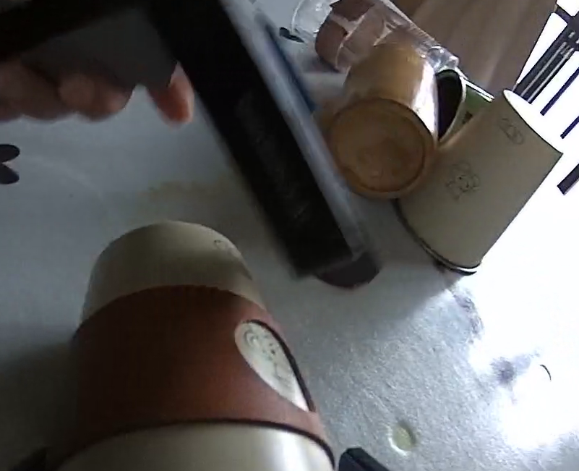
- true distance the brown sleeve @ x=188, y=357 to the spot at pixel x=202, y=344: 0.005 m
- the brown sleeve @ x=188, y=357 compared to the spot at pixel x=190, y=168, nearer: the brown sleeve @ x=188, y=357
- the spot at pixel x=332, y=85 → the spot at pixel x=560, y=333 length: 0.268 m
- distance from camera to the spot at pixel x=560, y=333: 0.375 m
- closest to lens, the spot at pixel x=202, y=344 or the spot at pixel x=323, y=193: the spot at pixel x=202, y=344
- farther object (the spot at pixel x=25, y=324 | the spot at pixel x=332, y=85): the spot at pixel x=332, y=85
